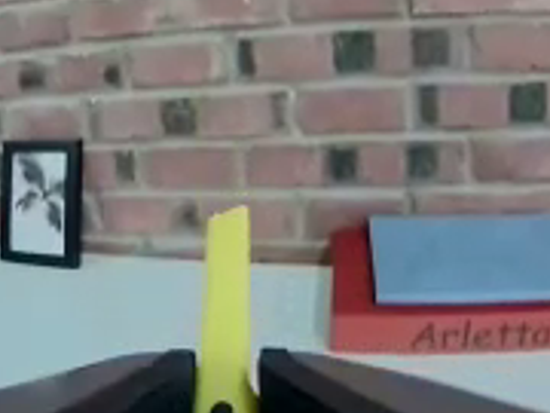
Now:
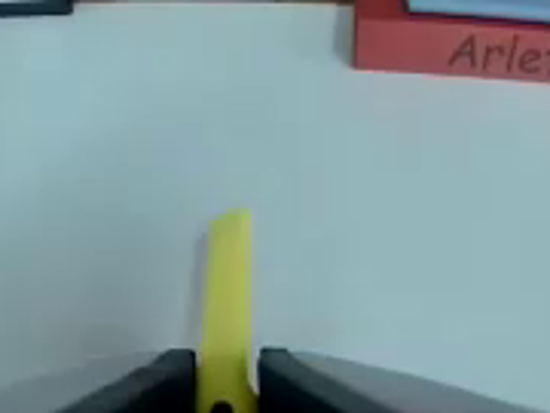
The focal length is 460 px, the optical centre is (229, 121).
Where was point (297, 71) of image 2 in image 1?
hidden
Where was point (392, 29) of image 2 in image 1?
[362, 321]
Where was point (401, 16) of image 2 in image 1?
[369, 309]
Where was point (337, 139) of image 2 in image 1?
out of view
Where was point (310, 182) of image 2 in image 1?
out of view
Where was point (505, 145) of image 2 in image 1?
out of view
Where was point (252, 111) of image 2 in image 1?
hidden
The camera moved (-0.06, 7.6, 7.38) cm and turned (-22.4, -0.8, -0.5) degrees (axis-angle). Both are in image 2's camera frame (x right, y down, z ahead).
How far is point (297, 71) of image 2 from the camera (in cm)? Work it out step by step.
Match in image 1: hidden, so can't triangulate
Estimated depth ≈ 31.5 cm
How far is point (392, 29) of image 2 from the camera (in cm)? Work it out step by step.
Match in image 1: (362, 321)
Lens distortion: too large to triangulate
Estimated depth ≈ 28.6 cm
